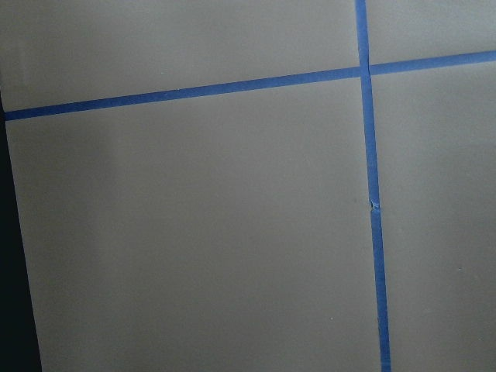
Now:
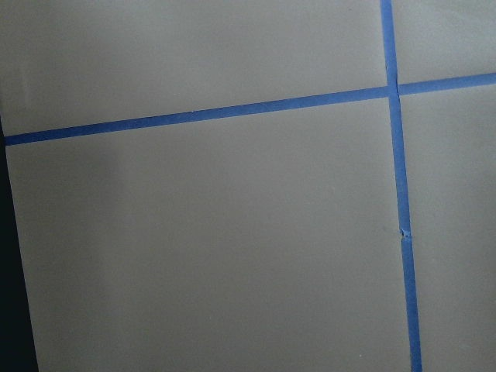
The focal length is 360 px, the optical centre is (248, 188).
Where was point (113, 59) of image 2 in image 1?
[105, 39]
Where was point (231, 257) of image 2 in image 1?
[213, 226]
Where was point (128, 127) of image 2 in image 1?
[118, 104]
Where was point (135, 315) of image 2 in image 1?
[125, 279]
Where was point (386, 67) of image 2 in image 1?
[359, 49]
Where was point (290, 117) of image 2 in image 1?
[269, 95]
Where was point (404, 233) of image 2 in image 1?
[374, 205]
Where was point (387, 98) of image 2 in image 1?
[359, 78]
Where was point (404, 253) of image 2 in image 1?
[373, 223]
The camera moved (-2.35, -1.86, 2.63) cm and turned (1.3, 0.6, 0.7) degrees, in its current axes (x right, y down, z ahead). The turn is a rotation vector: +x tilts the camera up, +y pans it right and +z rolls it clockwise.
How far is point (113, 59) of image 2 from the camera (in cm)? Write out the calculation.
Same point in image 1: (105, 39)
Lens distortion: small
Without the rotation = (105, 39) rotated by (-1.3, -0.6, -0.7) degrees = (100, 50)
Parallax in x = 100 − 113 = -13 px
Pixels from centre = 100 − 248 = -148 px
Depth = (focal length × move right − pixels from centre × move ahead) ÷ parallax = (360 × (-2.35) − (-148) × 2.63) ÷ (-13) = (-846 − (-389.24)) ÷ (-13) = -456.76 ÷ (-13) = 35.1 cm
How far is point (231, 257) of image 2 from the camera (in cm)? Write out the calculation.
Same point in image 1: (213, 226)
Lens distortion: small
Without the rotation = (213, 226) rotated by (-1.3, -0.6, -0.7) degrees = (210, 235)
Parallax in y = 235 − 257 = -22 px
Pixels from centre = 235 − 188 = 47 px
Depth = (focal length × move down − pixels from centre × move ahead) ÷ parallax = (360 × (-1.86) − 47 × 2.63) ÷ (-22) = (-669.6 − 123.61) ÷ (-22) = -793.21 ÷ (-22) = 36.1 cm
